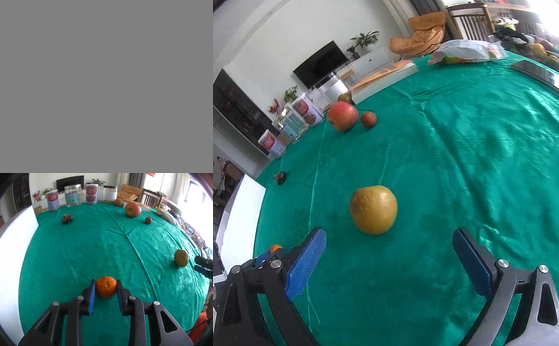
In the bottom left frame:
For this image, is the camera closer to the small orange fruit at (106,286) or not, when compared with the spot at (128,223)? Yes
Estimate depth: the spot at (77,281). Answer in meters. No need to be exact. ~0.13 m
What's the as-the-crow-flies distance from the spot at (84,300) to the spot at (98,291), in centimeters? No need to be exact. ~3 cm
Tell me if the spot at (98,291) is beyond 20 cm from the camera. No
